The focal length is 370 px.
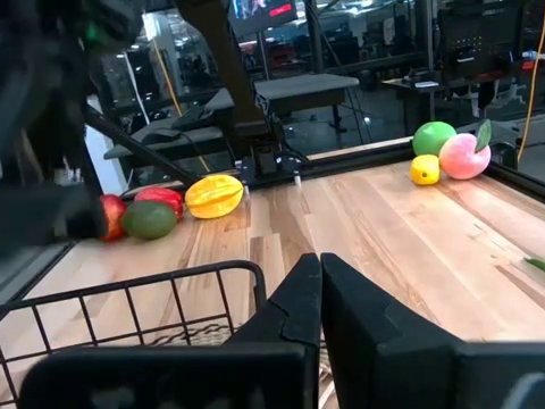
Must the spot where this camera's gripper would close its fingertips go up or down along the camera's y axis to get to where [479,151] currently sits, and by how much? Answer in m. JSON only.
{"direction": "up", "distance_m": 0.104}

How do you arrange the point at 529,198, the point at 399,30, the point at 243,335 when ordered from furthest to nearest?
the point at 399,30 > the point at 529,198 > the point at 243,335

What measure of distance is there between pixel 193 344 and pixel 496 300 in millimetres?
291

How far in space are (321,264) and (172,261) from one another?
1.525 feet

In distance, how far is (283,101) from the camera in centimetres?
108.9

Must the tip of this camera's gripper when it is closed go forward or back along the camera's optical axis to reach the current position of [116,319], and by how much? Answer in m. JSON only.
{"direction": "forward", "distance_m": 0.318}

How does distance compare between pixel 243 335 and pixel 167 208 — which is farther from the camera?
pixel 167 208

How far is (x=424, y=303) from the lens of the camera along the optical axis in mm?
350

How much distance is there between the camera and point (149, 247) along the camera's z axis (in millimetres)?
591

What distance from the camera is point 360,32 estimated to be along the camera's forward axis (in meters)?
3.40

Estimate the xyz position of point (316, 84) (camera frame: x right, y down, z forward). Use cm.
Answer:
(14.2, -38.6, 117.6)

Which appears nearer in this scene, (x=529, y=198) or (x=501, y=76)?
(x=529, y=198)

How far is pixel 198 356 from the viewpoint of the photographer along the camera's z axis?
0.04 m

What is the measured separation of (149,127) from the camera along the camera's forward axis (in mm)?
1334

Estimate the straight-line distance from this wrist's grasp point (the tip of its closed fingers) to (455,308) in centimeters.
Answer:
28.7

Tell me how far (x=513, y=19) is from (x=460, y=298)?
244.0 centimetres

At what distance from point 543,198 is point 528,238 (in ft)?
0.37

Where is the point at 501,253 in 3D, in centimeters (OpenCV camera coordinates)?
(25.6, 5.5, 39.7)

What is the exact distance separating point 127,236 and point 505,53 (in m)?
2.45

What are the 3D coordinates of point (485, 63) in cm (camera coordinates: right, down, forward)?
(129.8, -86.2, 216.2)

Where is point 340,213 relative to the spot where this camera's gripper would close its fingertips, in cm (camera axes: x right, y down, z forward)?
(9.2, -0.5, 46.9)

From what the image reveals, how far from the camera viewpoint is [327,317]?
88mm

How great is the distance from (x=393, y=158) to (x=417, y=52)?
3.19 metres

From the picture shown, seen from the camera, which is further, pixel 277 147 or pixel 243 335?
pixel 277 147

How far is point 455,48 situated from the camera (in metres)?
2.12

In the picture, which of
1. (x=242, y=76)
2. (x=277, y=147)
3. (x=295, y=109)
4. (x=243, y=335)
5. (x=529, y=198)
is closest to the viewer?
(x=243, y=335)

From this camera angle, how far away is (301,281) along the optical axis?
84 millimetres
